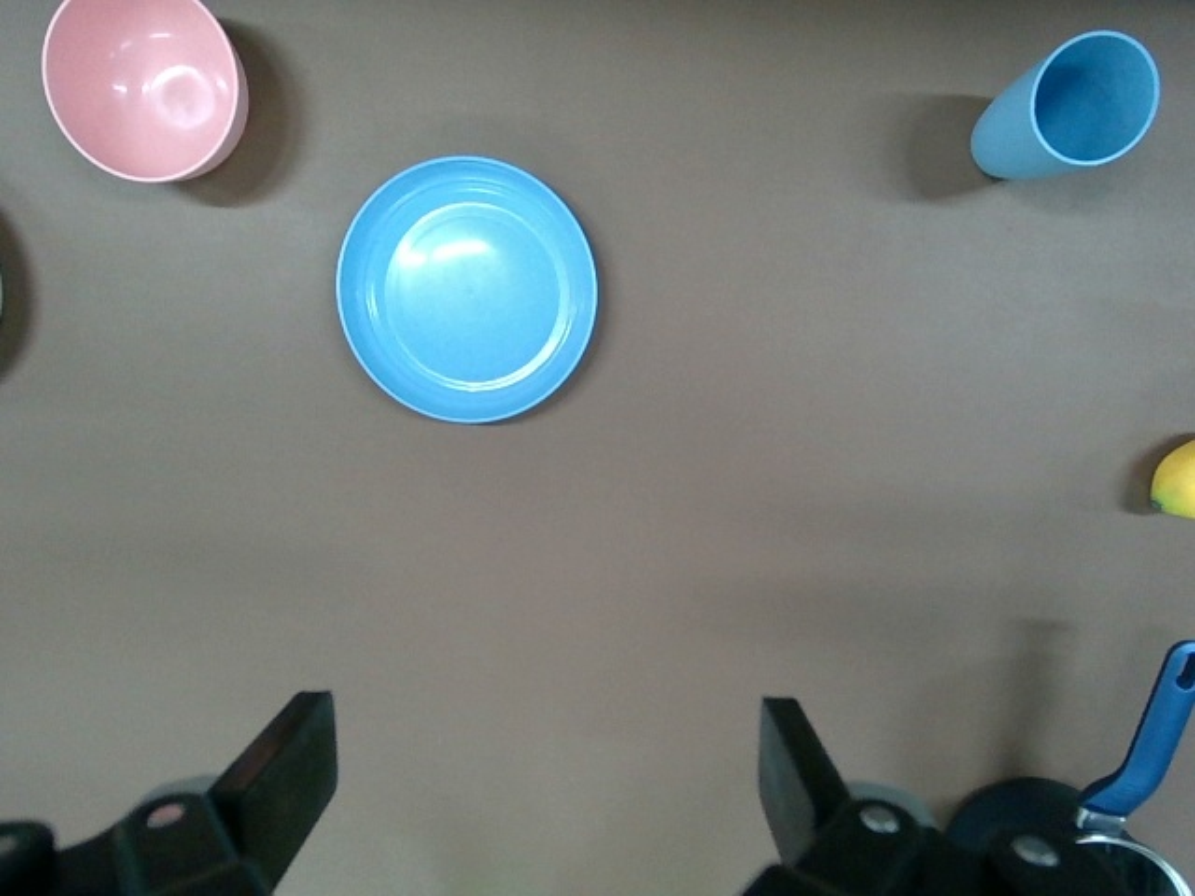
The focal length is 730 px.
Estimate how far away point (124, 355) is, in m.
0.582
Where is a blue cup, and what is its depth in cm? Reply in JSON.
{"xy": [1080, 107], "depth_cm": 50.4}
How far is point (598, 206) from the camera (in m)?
0.557
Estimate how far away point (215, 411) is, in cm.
58.9
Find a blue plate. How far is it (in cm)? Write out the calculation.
Location: (467, 279)
Opposite edges: (373, 195), (560, 383)
Span in the image = sqrt((560 - 373)^2 + (383 - 195)^2) = 265 px
True span: about 19.8 cm
Distance = focal length * true span / span in the image = 730 * 19.8 / 265 = 54.5 cm
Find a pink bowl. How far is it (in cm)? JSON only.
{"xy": [142, 75], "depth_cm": 53.2}
